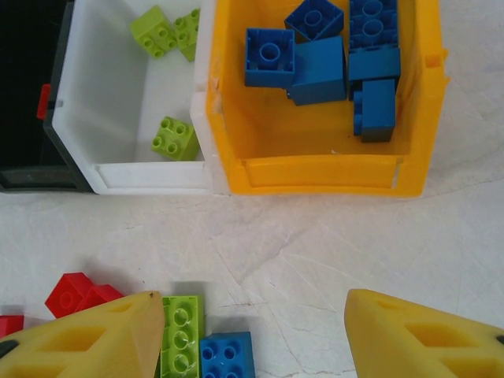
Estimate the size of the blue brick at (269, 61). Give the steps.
Physical span ≈ 3.5 cm
Opposite edges: (269, 86), (271, 29)
Span in the image = √((271 - 269)² + (86 - 29)²) = 57 px
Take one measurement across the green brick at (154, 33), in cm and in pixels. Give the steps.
Physical span ≈ 3.2 cm
Opposite edges: (139, 44), (169, 23)
Span in the image = √((169 - 139)² + (44 - 23)²) = 37 px
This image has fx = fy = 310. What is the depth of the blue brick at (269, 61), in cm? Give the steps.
Depth = focal length × physical span / span in the image = 310 × 3.5 / 57 = 19.0 cm
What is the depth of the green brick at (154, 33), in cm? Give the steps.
Depth = focal length × physical span / span in the image = 310 × 3.2 / 37 = 26.8 cm
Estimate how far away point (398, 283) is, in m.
0.200
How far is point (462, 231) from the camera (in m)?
0.194
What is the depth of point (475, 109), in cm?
20.4
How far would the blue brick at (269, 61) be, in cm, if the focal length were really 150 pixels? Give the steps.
Depth = focal length × physical span / span in the image = 150 × 3.5 / 57 = 9.2 cm
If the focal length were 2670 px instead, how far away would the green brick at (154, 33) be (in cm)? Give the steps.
Depth = focal length × physical span / span in the image = 2670 × 3.2 / 37 = 230.9 cm
